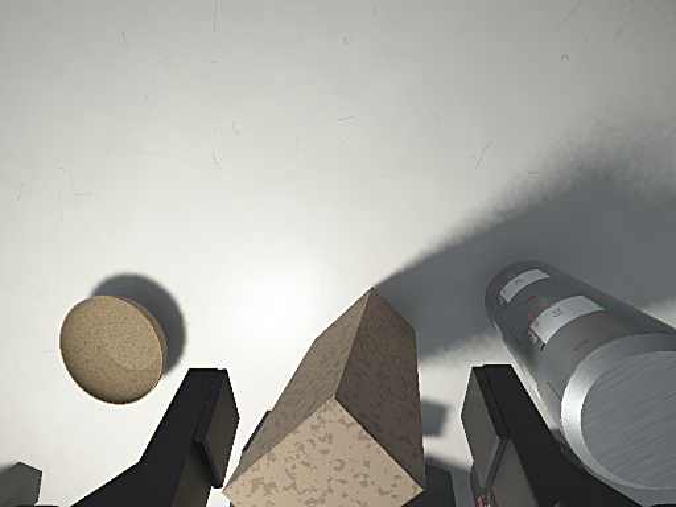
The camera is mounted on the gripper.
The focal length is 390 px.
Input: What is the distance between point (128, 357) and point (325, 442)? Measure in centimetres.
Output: 23.5 centimetres
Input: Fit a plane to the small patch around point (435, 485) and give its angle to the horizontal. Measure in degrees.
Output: 90°
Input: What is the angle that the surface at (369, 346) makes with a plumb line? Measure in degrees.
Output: 0°
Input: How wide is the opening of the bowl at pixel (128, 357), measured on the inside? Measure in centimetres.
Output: 8.0 centimetres
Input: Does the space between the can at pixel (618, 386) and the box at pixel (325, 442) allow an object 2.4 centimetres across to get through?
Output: yes
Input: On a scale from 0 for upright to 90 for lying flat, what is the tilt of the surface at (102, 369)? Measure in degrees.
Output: 46°
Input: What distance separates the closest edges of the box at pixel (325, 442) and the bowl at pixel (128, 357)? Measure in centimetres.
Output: 10.2 centimetres
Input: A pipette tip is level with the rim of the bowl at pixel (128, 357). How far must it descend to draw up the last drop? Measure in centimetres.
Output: 2.2 centimetres
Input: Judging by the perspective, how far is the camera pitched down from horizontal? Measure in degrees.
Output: 77°
